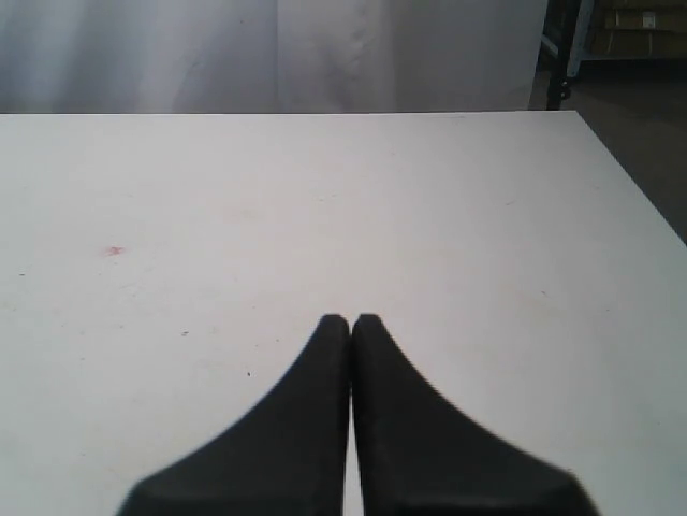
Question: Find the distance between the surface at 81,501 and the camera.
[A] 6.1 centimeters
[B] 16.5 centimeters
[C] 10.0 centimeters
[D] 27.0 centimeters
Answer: D

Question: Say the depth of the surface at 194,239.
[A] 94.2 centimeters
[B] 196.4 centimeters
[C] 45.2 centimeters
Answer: C

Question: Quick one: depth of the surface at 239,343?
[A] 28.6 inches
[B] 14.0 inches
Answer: B

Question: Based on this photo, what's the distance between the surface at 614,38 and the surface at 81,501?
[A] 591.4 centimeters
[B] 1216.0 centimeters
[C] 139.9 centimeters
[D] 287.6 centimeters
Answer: D

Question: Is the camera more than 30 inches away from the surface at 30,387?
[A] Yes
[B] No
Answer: B

